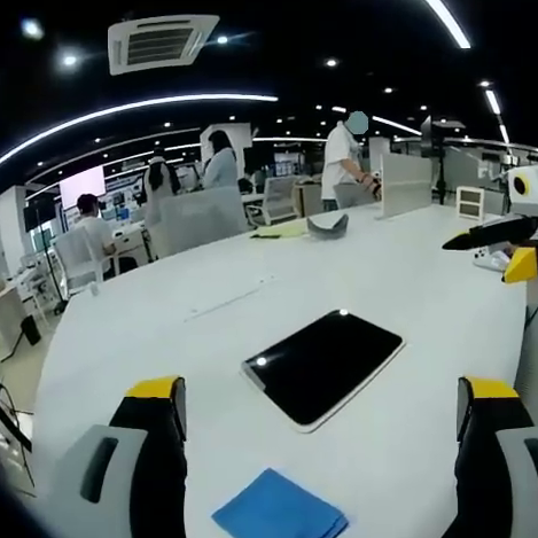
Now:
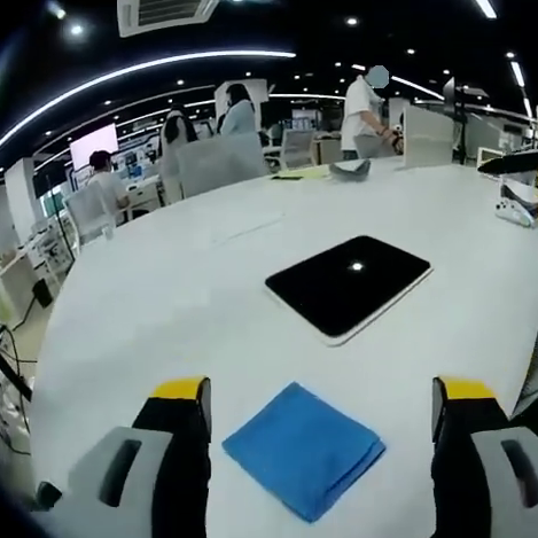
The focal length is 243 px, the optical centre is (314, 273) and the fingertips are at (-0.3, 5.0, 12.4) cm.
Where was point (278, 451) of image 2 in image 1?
[256, 524]
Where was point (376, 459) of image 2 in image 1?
[340, 532]
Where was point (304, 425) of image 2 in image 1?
[277, 503]
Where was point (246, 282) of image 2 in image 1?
[224, 363]
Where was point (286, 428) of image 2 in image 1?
[262, 506]
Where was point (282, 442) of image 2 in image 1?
[260, 517]
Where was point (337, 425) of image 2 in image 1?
[306, 503]
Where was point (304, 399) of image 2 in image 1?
[278, 482]
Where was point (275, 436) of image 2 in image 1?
[254, 512]
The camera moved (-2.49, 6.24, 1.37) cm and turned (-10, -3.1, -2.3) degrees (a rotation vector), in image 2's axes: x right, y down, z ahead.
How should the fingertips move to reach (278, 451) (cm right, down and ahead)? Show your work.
Same point in image 1: (256, 524)
Lens distortion: too large to triangulate
Depth by eye: about 15.1 cm
Right of the camera: about -2.9 cm
Down from the camera: about 13.9 cm
Offset = (right, down, depth) - fingertips = (-2.9, 13.9, 15.1) - (-0.3, 5.0, 12.4) = (-2.6, 8.9, 2.7) cm
Is that point where the fingertips would close? no
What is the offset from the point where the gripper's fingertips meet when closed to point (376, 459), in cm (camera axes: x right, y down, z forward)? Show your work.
Same point in image 1: (340, 532)
Lens distortion: too large to triangulate
Depth by eye: about 14.9 cm
Right of the camera: about 5.0 cm
Down from the camera: about 15.0 cm
Offset = (right, down, depth) - fingertips = (5.0, 15.0, 14.9) - (-0.3, 5.0, 12.4) = (5.3, 10.0, 2.5) cm
Is that point where the fingertips would close? no
